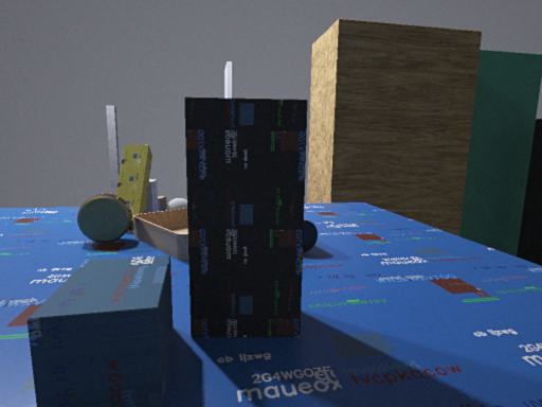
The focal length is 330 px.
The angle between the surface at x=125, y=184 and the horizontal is 51 deg.
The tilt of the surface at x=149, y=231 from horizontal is 90 deg.
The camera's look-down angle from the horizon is 9 deg.
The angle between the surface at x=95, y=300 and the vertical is 90 deg.
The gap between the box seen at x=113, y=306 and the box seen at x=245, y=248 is 1.7 centimetres.
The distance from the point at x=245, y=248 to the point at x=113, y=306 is 11.4 centimetres.
